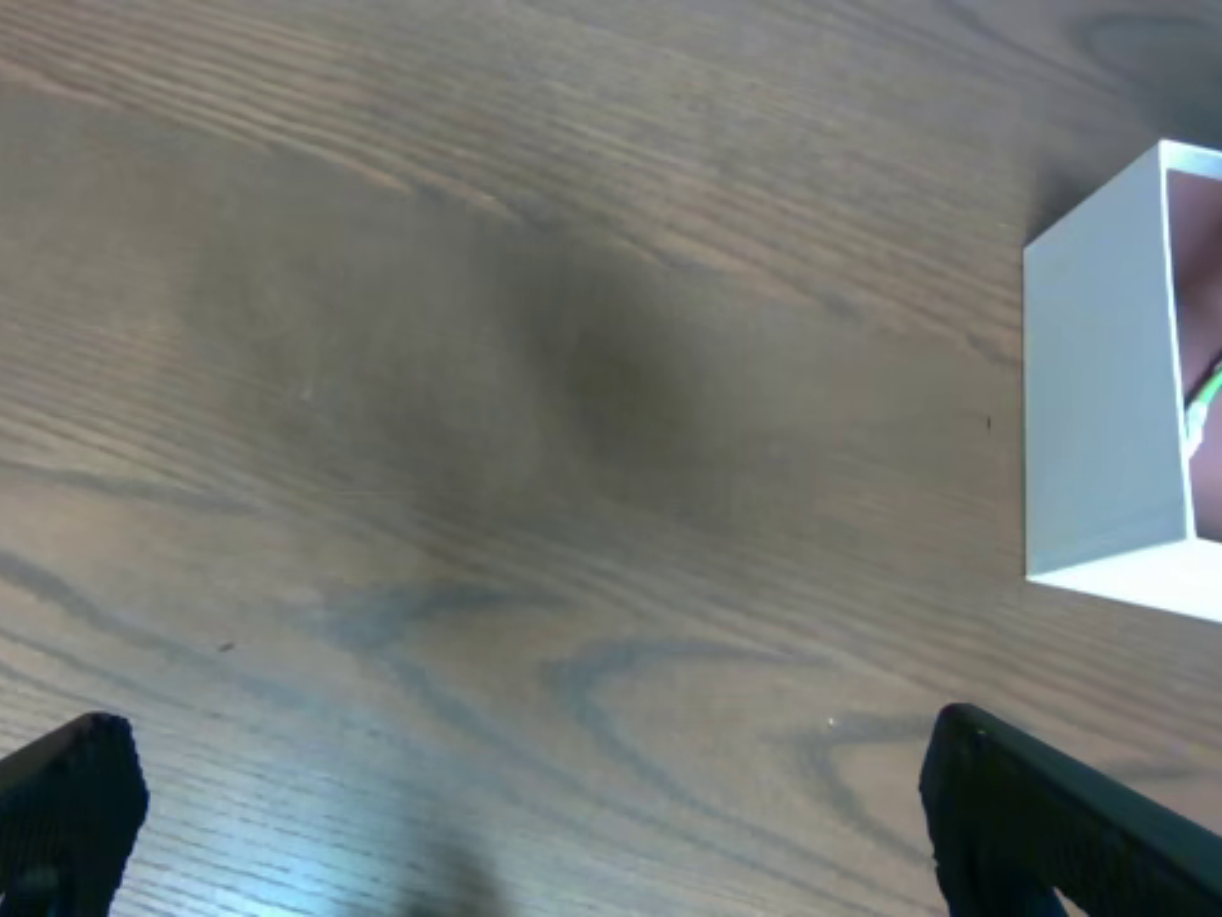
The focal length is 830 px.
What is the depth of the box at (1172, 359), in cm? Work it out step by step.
True size ≈ 21.4 cm
Edge pixels: (1172, 143), (1172, 610)
Size in the image = 610 − 143 = 467 px
Distance from the camera = focal length × true size ÷ size in the image = 830 × 21.4 ÷ 467 = 38.0 cm
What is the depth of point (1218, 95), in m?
0.504
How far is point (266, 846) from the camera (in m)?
0.327
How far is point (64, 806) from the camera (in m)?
0.080
